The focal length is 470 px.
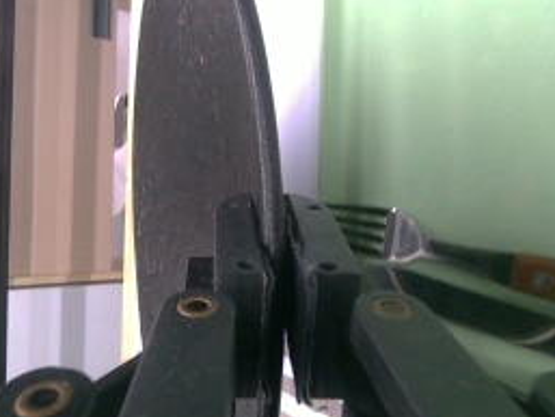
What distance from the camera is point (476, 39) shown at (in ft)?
0.640

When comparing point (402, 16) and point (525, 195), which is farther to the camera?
point (402, 16)

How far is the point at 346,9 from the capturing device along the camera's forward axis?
0.251m

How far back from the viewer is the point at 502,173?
0.609ft

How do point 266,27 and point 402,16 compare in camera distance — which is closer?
point 402,16

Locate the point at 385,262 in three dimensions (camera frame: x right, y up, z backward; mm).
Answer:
(49, -25, -226)

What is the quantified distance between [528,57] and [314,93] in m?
0.120

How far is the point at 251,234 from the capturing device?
0.295ft

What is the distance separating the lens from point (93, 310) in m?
1.453

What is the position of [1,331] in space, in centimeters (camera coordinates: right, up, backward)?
(-65.8, -29.4, -104.3)

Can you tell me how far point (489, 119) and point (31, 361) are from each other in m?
1.491

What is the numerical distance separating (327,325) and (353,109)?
185 millimetres

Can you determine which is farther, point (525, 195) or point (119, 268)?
point (119, 268)

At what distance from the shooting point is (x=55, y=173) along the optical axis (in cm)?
142.4

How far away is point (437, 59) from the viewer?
208 millimetres

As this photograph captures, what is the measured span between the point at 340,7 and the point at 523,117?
0.116m

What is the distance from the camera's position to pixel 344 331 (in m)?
0.077

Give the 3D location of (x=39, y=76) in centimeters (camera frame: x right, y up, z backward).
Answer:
(-75.3, 41.9, -140.4)

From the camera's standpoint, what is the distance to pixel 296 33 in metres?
0.290

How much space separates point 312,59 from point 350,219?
0.329 feet

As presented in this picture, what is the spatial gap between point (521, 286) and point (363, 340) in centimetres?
13.3

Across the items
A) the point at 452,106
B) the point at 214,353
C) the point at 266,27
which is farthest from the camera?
the point at 266,27

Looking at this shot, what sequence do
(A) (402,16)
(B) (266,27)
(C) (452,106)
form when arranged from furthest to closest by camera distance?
(B) (266,27) > (A) (402,16) > (C) (452,106)
